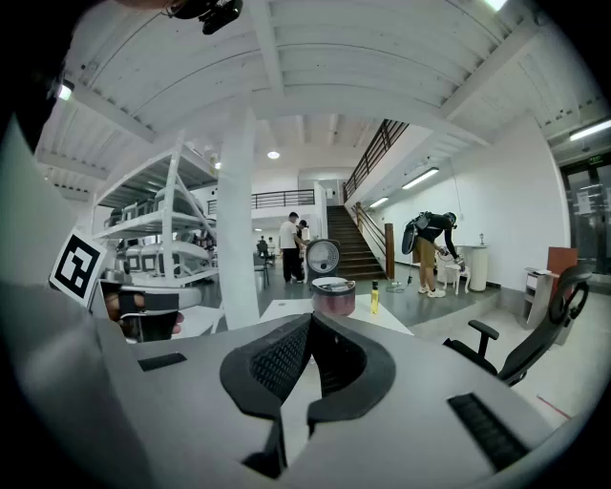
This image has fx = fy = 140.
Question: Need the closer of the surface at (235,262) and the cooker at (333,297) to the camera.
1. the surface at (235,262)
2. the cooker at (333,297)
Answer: 2.

